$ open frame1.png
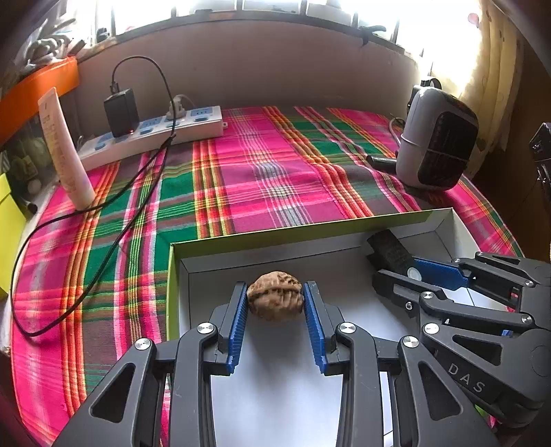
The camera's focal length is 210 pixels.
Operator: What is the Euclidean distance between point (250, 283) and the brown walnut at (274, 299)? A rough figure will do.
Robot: 0.04 meters.
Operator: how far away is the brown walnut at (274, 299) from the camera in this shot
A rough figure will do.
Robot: 0.10 meters.
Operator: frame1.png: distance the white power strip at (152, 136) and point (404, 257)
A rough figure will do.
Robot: 0.32 meters.
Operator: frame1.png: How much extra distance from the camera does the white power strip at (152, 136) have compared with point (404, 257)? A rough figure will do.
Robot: 0.10 meters.
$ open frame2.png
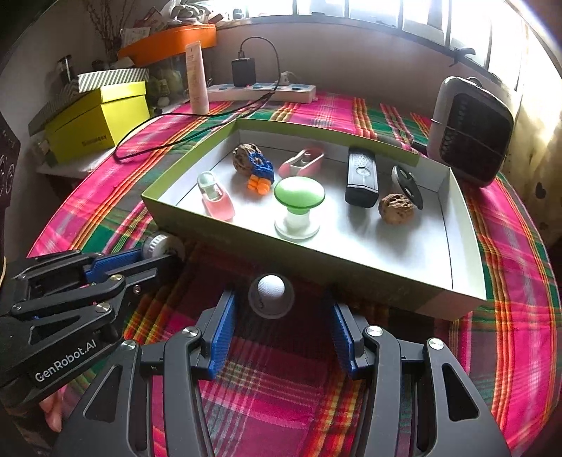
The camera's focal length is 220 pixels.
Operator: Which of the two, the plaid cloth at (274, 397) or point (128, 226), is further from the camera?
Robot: Point (128, 226).
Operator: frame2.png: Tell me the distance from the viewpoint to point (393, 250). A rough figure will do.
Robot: 0.14 meters.
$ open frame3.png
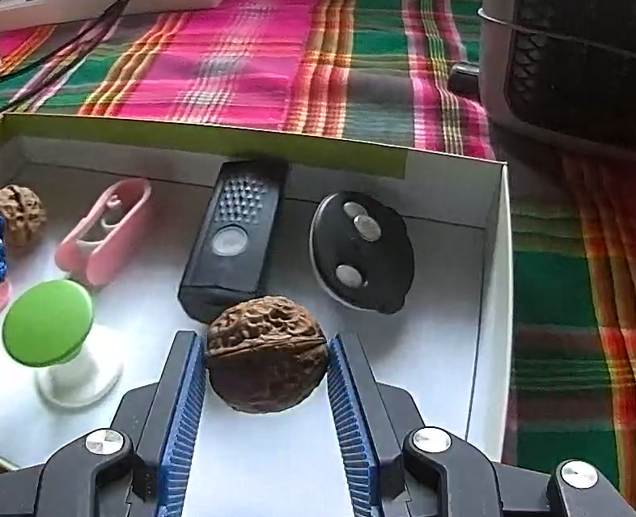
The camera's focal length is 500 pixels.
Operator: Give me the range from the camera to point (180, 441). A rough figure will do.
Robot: 0.09 meters.
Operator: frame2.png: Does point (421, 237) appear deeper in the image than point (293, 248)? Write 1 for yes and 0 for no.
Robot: 1
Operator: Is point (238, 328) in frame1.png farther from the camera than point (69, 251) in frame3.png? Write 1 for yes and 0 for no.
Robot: 0
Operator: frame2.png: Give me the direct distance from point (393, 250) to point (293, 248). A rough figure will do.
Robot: 0.09 meters.
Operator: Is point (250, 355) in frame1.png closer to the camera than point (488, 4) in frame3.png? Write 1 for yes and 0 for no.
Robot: 1
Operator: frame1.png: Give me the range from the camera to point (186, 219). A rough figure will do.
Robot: 0.17 meters.
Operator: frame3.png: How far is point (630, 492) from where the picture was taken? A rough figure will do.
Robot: 0.13 meters.
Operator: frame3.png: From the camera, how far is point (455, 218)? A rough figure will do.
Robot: 0.20 meters.
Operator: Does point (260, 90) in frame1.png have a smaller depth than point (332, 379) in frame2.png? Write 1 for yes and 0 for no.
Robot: 0
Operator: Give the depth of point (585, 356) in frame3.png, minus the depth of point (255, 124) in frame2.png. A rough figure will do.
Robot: -0.06 meters.
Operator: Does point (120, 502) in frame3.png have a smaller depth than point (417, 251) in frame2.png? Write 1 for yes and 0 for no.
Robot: 1
